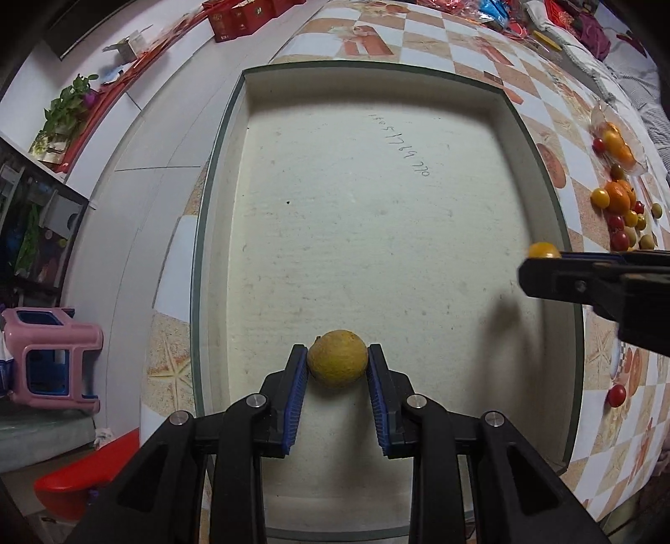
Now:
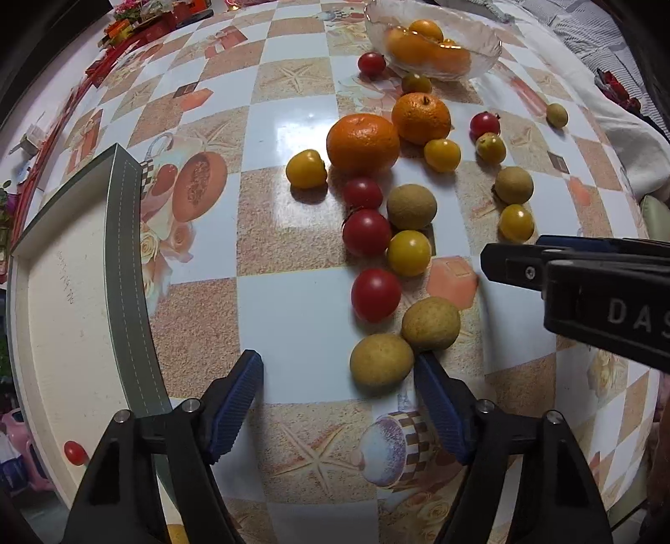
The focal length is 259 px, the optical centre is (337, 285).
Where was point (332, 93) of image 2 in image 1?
[587, 153]
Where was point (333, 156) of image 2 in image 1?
[613, 199]
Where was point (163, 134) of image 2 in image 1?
hidden
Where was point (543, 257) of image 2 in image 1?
moved
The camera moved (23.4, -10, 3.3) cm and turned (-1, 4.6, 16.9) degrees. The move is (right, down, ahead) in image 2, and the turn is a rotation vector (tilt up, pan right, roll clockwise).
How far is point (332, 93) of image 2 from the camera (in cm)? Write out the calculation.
In image 1: (587, 153)
Lens distortion: too large to triangulate
Depth by eye ≈ 15.2 cm
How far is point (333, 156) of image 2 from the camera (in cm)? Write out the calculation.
In image 1: (613, 199)
Lens distortion: too large to triangulate
Depth by eye ≈ 11.9 cm
